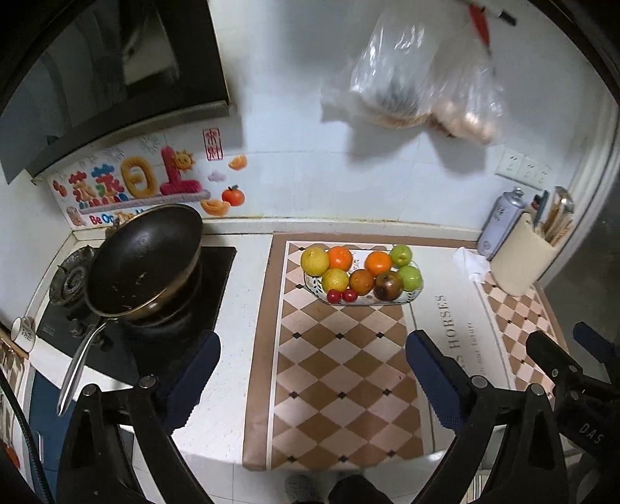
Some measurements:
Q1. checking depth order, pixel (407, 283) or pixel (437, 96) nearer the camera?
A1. That's pixel (437, 96).

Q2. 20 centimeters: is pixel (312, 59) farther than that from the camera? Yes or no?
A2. yes

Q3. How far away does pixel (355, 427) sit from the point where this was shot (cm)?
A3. The depth is 32.7 centimeters.

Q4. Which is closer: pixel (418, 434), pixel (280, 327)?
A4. The closer one is pixel (418, 434).

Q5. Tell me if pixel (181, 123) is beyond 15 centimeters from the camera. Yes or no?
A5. yes

